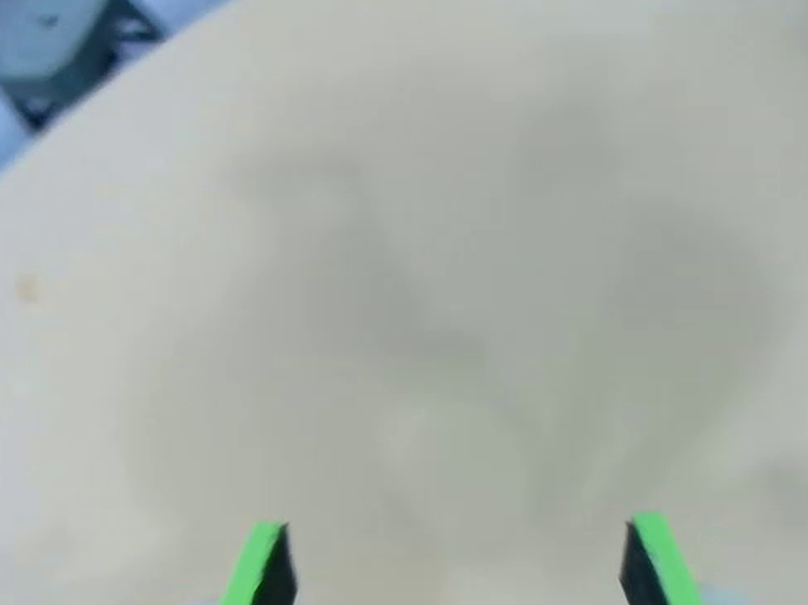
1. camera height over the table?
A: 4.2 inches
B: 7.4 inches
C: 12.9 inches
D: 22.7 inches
C
